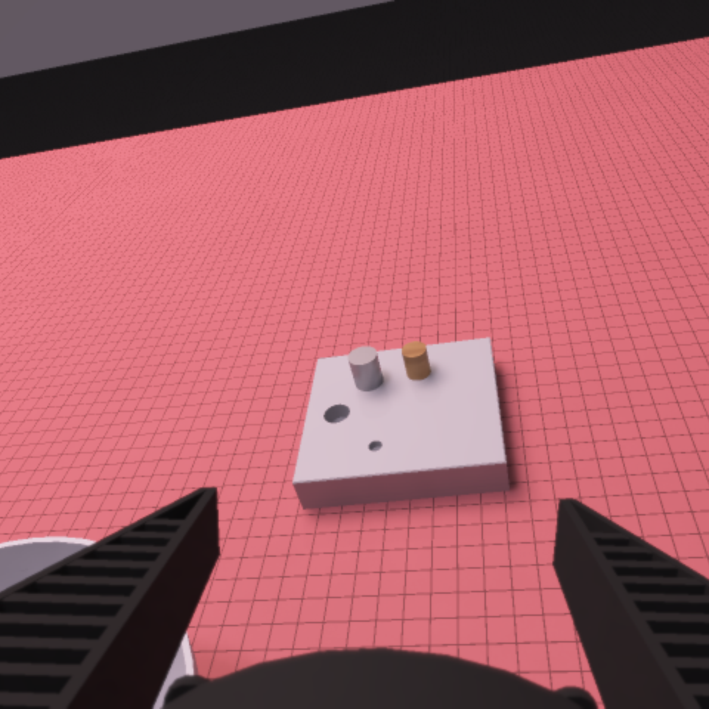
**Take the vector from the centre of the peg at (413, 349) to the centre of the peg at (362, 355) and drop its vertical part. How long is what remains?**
0.9 inches

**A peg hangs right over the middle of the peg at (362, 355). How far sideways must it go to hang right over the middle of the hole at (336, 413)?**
0.9 inches

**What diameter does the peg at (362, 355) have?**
0.5 inches

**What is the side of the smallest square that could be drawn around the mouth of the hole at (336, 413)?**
0.4 inches

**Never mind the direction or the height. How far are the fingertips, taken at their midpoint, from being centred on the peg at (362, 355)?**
5.4 inches

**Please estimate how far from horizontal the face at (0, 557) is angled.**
80°

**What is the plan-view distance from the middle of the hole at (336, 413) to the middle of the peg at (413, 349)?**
1.6 inches

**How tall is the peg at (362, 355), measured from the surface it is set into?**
0.6 inches

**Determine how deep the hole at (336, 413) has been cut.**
0.3 inches

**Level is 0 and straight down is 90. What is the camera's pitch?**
36°

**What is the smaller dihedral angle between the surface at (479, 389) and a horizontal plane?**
0°

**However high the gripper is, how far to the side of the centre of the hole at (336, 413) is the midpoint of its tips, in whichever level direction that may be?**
4.8 inches

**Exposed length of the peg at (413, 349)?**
0.5 inches

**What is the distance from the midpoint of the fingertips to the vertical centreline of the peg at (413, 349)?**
5.4 inches

